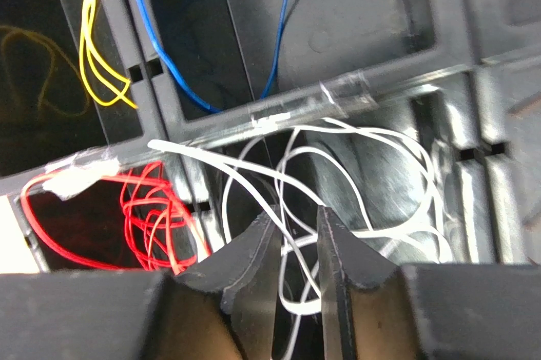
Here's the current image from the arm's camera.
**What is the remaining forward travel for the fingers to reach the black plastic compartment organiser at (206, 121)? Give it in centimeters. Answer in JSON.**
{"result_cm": 1.9}

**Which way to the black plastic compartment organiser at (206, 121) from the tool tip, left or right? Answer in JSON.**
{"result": "left"}

